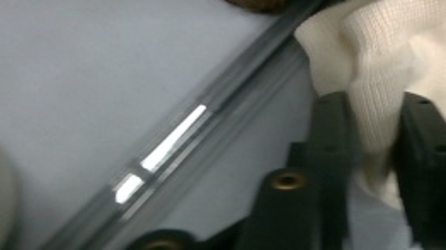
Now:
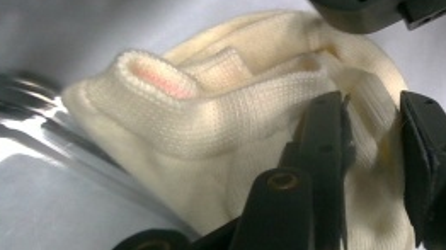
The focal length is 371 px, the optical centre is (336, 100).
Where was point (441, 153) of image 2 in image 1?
on the gripper
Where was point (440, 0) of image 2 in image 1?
on the gripper
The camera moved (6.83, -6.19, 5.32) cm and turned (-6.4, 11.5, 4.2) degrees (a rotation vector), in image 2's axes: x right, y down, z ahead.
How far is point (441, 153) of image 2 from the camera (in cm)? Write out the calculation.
Match in image 1: it moves with the camera, so can't triangulate
Estimated depth ≈ 7.0 cm
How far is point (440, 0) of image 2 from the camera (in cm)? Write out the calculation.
Match in image 1: it moves with the camera, so can't triangulate
Estimated depth ≈ 7.9 cm
